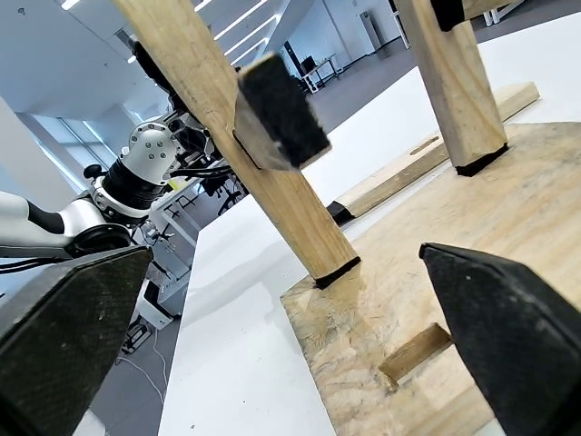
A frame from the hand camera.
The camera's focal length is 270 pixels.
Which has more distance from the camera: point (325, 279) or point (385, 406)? point (325, 279)
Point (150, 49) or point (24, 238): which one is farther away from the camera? point (24, 238)
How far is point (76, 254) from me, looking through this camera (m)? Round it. ~0.32 m
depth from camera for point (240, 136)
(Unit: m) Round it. ~0.19 m
